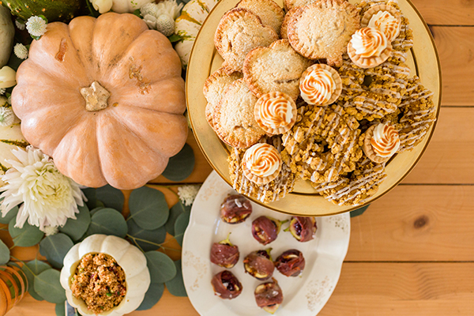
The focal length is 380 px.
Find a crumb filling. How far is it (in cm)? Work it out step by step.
Location: (99, 282)
Edges: (90, 253), (107, 310)
Size in the image = sqrt((107 - 90)**2 + (310 - 253)**2) = 59 px
Actual size ~ 8.1 cm
Depth = focal length * actual size / size in the image = 380 * 8.1 / 59 = 52.2 cm
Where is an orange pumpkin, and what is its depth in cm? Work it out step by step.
Location: (103, 99)
Edges: (47, 31), (162, 171)
Size in the image = sqrt((162 - 47)**2 + (171 - 31)**2) = 181 px
Actual size ~ 23.0 cm
Depth = focal length * actual size / size in the image = 380 * 23.0 / 181 = 48.3 cm
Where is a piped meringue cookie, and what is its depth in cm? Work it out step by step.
Location: (369, 47)
Edges: (347, 49), (391, 46)
Size in the image = sqrt((391 - 347)**2 + (49 - 46)**2) = 44 px
Actual size ~ 4.5 cm
Depth = focal length * actual size / size in the image = 380 * 4.5 / 44 = 38.9 cm
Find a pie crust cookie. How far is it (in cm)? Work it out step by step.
Location: (274, 69)
Edges: (243, 73), (311, 62)
Size in the image = sqrt((311 - 243)**2 + (73 - 62)**2) = 69 px
Actual size ~ 7.5 cm
Depth = focal length * actual size / size in the image = 380 * 7.5 / 69 = 41.3 cm
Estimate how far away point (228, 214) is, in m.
0.580
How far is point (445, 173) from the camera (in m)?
0.636
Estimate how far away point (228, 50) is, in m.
0.440
